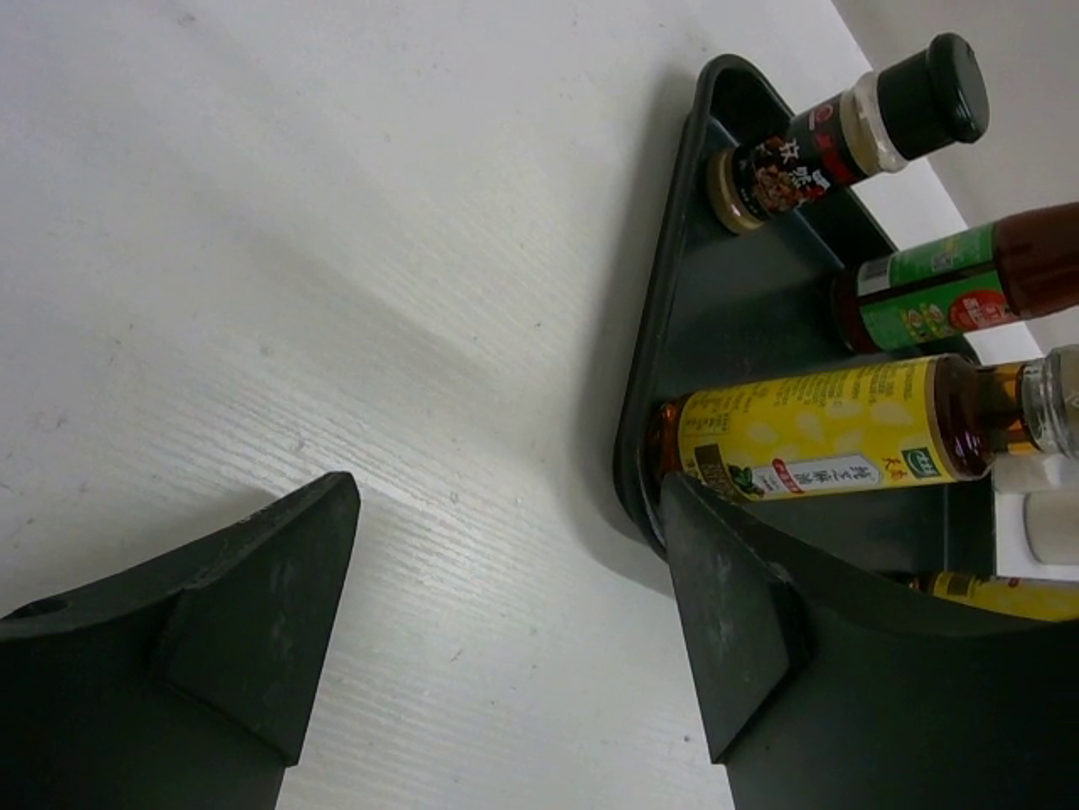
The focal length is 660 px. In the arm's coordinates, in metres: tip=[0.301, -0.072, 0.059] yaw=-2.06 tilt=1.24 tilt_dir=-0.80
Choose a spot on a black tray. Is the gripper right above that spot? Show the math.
Black tray: pixel (735, 304)
Going straight down, the gripper lands at: (399, 505)
Gap right in the image ~ 0.171 m
Gap up in the image ~ 0.105 m
Image right, in the arm's axes = (cos(yaw), sin(yaw)) = (cos(-2.06), sin(-2.06)) = (-0.470, -0.883)
Image up, in the arm's axes = (-sin(yaw), cos(yaw)) = (0.883, -0.470)
Move = gap right * image right + gap up * image up = 0.171 * (-0.470, -0.883) + 0.105 * (0.883, -0.470) = (0.012, -0.200) m
Target = tip + move = (0.301, -0.072) + (0.012, -0.200) = (0.313, -0.272) m
Distance to move = sqrt(0.012**2 + (-0.200)**2) = 0.200 m
Lined up (within 0.02 m)? 0.200 >= 0.02, so no
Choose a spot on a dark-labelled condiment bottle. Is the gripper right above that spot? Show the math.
Dark-labelled condiment bottle: pixel (904, 110)
Going straight down, the gripper lands at: (399, 505)
Gap right in the image ~ 0.150 m
Gap up in the image ~ 0.148 m
Image right, in the arm's axes = (cos(yaw), sin(yaw)) = (cos(-2.06), sin(-2.06)) = (-0.470, -0.883)
Image up, in the arm's axes = (-sin(yaw), cos(yaw)) = (0.883, -0.470)
Move = gap right * image right + gap up * image up = 0.150 * (-0.470, -0.883) + 0.148 * (0.883, -0.470) = (0.060, -0.202) m
Target = tip + move = (0.301, -0.072) + (0.060, -0.202) = (0.361, -0.274) m
Distance to move = sqrt(0.060**2 + (-0.202)**2) = 0.211 m
Lined up (within 0.02 m)? 0.211 >= 0.02, so no
